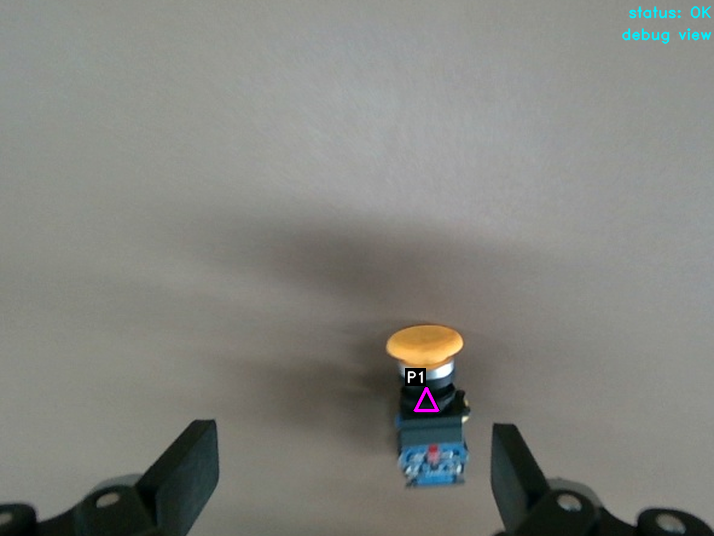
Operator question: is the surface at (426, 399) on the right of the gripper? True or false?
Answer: True.
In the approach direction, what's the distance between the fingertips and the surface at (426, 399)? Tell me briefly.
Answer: Approximately 2.9 inches.
